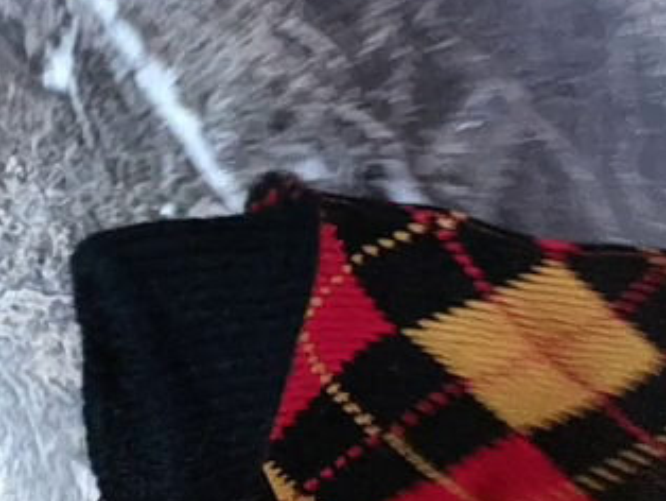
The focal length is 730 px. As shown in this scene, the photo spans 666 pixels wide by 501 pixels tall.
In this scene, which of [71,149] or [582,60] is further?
[582,60]

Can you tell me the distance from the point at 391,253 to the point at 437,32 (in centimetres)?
4.6

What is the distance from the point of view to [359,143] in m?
0.140

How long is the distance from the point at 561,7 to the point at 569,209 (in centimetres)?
4.4

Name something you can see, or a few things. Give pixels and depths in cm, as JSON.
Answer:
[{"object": "black sock", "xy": [520, 389], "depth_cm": 14.3}]

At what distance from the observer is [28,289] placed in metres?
0.128

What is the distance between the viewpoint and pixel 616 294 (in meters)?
0.149

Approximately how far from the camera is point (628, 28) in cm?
15.4

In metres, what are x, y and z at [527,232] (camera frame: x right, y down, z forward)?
(0.040, -0.003, 0.148)

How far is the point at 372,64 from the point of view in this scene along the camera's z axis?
14.1cm

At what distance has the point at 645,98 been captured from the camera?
15.4 cm

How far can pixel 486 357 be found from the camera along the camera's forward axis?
0.466 ft

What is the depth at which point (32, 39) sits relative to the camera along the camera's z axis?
5.01 inches

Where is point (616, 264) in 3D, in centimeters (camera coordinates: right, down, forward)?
(6.1, 0.4, 15.0)

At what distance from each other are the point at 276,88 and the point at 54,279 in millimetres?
56

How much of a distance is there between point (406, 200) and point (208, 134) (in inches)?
1.59
